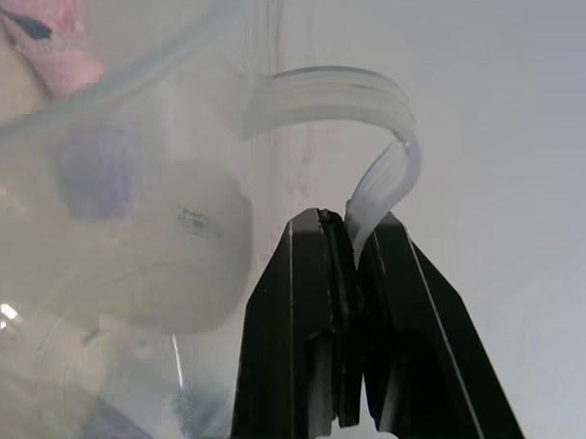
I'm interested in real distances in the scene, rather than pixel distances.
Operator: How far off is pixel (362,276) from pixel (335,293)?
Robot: Around 7 millimeters.
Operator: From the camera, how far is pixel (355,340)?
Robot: Around 61 millimeters.
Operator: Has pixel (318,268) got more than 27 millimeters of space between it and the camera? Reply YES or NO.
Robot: YES.
